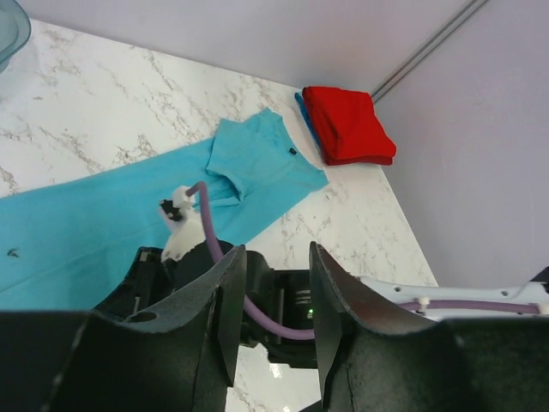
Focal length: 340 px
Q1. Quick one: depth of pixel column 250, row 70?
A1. 0.814 metres

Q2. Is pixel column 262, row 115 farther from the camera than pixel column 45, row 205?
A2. Yes

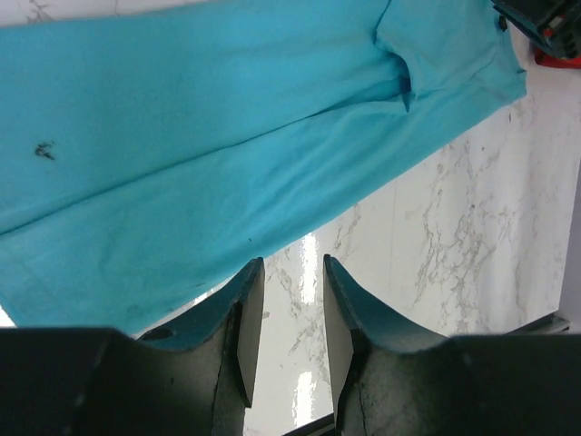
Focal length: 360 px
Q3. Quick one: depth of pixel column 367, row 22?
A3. 0.347 metres

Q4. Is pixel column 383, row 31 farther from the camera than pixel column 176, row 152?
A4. Yes

